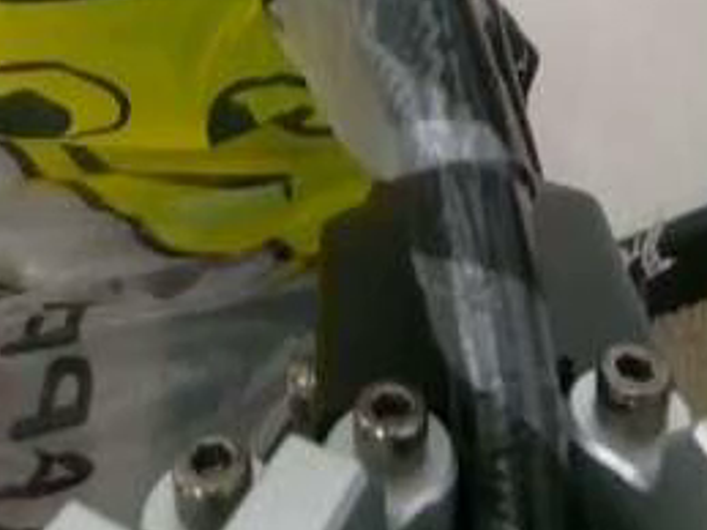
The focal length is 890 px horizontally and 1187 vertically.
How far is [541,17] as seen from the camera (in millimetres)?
427

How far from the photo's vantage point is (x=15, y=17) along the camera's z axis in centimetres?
10.2

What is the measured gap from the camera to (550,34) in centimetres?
43.3

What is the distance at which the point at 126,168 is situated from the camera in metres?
0.131

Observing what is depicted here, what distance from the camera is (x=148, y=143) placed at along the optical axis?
5.00 inches

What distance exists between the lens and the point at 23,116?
115mm
